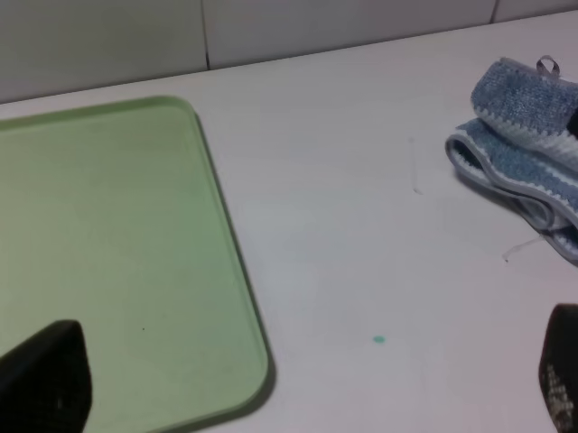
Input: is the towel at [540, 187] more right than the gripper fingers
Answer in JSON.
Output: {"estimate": true}
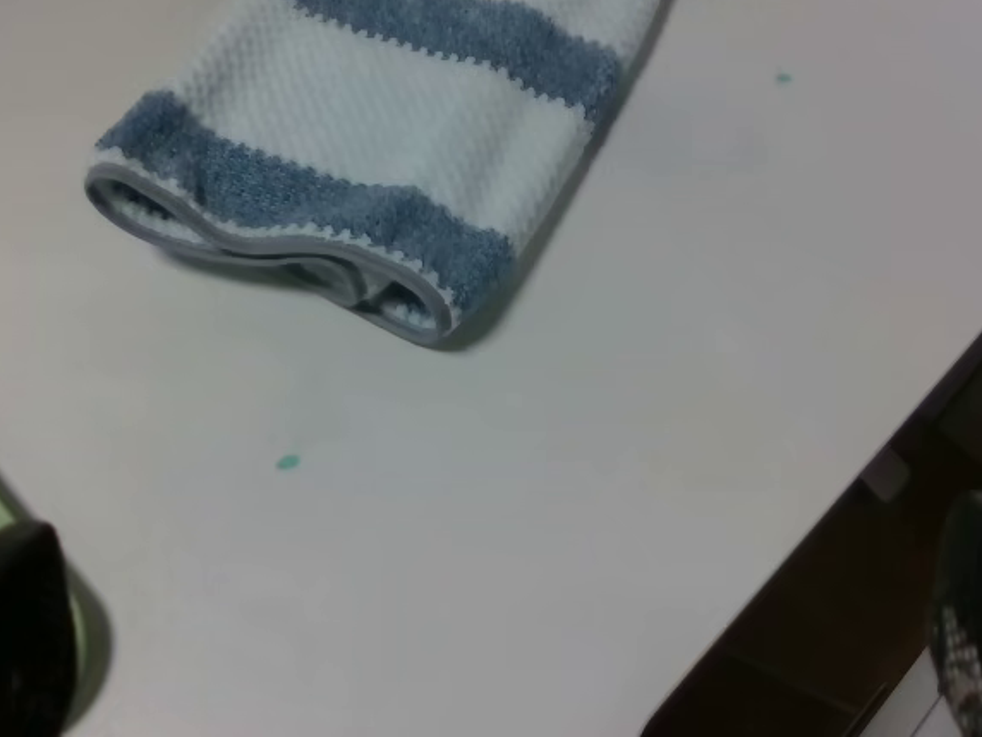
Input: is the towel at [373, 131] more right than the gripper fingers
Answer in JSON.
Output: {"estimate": false}
